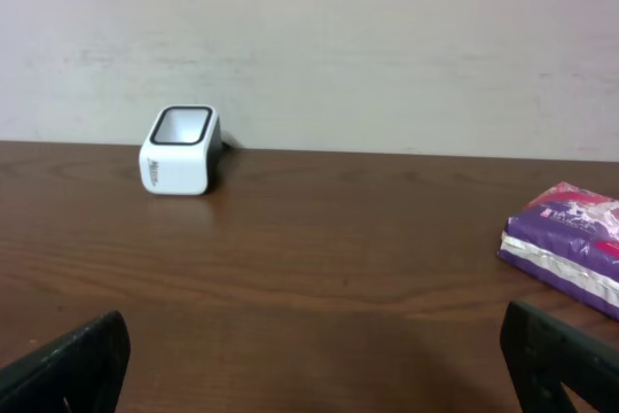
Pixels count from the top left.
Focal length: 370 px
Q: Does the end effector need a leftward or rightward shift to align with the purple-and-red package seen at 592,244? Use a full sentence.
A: With respect to the fingers, the purple-and-red package seen at 592,244 is located on the right.
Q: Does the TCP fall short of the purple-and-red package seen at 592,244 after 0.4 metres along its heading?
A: No.
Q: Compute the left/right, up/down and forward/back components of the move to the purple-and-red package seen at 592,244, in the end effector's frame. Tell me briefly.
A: You'd move 0.239 metres right, 0.089 metres down and 0.199 metres forward.
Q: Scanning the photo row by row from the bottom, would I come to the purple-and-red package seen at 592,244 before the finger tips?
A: No.
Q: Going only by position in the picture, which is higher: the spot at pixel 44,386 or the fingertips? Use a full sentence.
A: In the picture, the fingertips appear higher than the spot at pixel 44,386.
